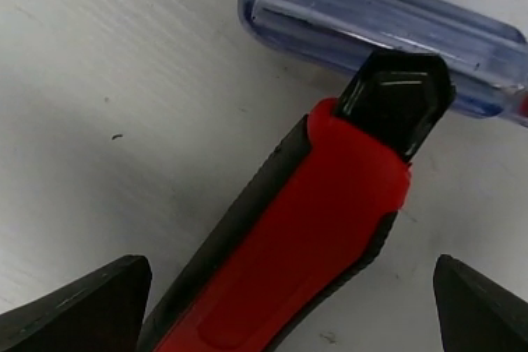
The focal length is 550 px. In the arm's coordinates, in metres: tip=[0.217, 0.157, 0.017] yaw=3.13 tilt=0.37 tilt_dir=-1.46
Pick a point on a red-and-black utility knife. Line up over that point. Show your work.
Red-and-black utility knife: at (310, 221)
Spot straight below the gripper: (290, 270)
Offset right in the image: about 0.007 m
Offset up in the image: about 0.026 m
Image right, in the arm's axes = (cos(yaw), sin(yaw)) = (cos(3.13), sin(3.13)) = (-1.000, 0.012)
Image up, in the arm's axes = (-sin(yaw), cos(yaw)) = (-0.012, -1.000)
Move = offset right * image right + offset up * image up = 0.007 * (-1.000, 0.012) + 0.026 * (-0.012, -1.000) = (-0.007, -0.026) m
Target = tip + move = (0.217, 0.157) + (-0.007, -0.026) = (0.210, 0.131) m
Length of the move = sqrt((-0.007)^2 + (-0.026)^2) = 0.027 m
Lined up to begin with (within 0.02 m)? 0.027 >= 0.02, so no
